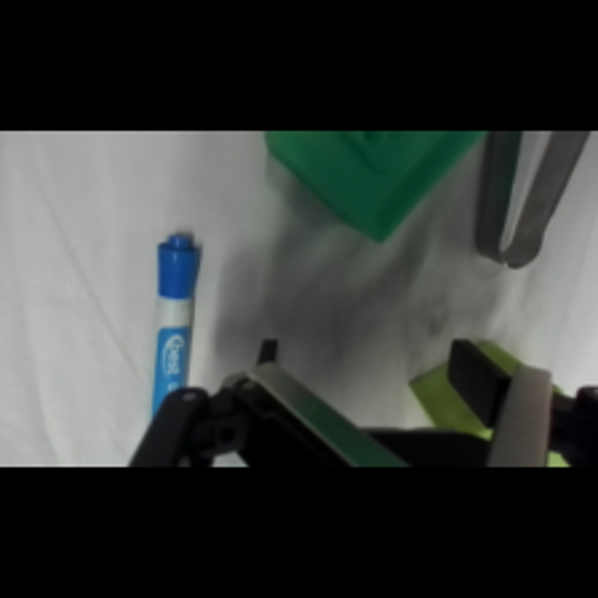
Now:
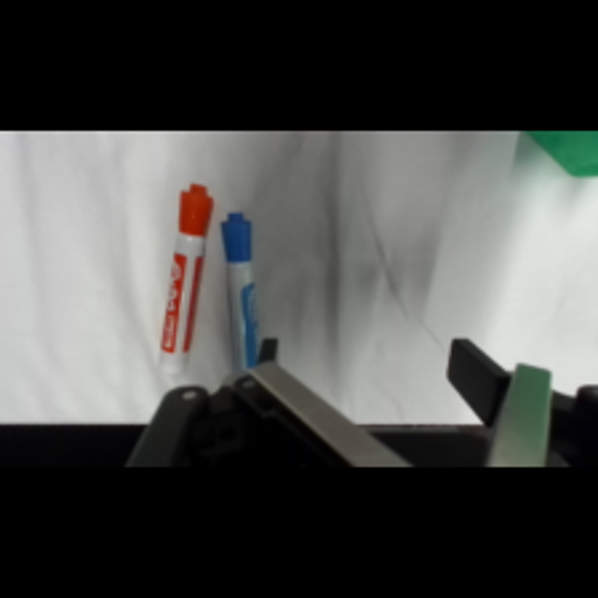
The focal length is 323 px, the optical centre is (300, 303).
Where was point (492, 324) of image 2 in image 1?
hidden
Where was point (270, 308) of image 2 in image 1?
out of view
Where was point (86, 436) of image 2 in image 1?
out of view
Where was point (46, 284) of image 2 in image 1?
out of view
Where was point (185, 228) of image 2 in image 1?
moved
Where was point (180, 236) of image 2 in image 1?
moved
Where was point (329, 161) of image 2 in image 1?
out of view
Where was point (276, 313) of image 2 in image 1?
out of view
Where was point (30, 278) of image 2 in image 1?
out of view
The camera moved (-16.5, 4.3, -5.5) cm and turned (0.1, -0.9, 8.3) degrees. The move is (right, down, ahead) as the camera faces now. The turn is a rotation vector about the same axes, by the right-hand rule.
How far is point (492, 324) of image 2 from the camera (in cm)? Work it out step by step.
Same point in image 1: hidden, so can't triangulate
Estimated depth ≈ 24.9 cm
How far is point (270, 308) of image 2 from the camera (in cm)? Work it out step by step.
Same point in image 1: out of view, so can't triangulate
Estimated depth ≈ 22.5 cm
